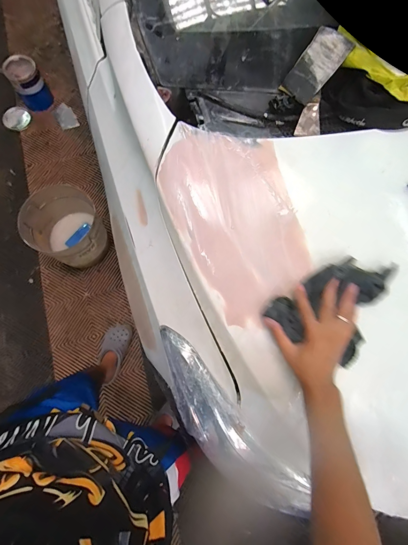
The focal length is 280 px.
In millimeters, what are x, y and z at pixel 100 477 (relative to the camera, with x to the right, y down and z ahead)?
(-129, 256, 349)

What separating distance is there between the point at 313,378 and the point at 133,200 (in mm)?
468

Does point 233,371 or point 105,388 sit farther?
point 105,388

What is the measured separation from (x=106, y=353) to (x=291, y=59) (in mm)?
1227

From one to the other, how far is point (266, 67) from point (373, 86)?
7.63 inches

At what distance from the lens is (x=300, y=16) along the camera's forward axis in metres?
0.51

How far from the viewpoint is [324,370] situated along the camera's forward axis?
17.00 inches

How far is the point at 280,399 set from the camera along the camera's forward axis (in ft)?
1.66

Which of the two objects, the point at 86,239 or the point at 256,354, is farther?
the point at 86,239

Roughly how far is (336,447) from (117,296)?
1.20m

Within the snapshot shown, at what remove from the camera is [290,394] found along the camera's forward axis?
496 millimetres

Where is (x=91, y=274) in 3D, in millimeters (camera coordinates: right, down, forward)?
(-577, 8, 1430)

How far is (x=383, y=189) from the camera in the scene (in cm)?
50.2

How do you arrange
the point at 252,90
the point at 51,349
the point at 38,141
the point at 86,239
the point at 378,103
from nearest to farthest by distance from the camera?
the point at 378,103, the point at 252,90, the point at 86,239, the point at 51,349, the point at 38,141

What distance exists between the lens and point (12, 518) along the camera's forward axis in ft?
0.87

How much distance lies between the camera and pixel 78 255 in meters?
1.25

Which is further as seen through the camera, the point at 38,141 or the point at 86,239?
the point at 38,141

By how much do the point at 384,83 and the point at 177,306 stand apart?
53.1cm

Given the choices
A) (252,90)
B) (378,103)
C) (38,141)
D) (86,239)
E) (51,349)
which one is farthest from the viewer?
(38,141)

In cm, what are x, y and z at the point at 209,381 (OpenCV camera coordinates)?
(1.1, 21.2, 54.6)

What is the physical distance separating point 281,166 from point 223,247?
0.594 ft

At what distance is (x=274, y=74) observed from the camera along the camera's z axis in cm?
53.6

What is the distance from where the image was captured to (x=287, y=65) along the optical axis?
0.53 m
